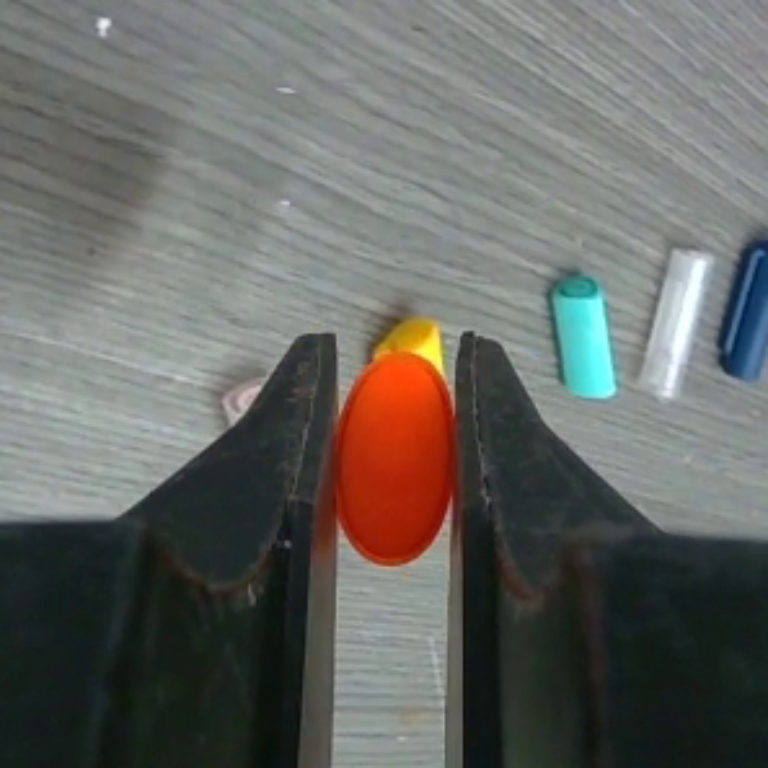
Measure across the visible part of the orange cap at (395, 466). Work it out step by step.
Physical span ≈ 2.6 cm
Edge pixels: (395, 352), (395, 565)
Span in the image = 565 − 352 = 213 px
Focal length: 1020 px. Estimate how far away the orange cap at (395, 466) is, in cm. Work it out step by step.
Depth = focal length × physical span / span in the image = 1020 × 2.6 / 213 = 12.5 cm
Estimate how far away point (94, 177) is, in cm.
17.3
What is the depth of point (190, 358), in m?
0.195
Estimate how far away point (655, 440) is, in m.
0.293
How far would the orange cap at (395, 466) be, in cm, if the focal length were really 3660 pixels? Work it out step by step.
Depth = focal length × physical span / span in the image = 3660 × 2.6 / 213 = 44.7 cm
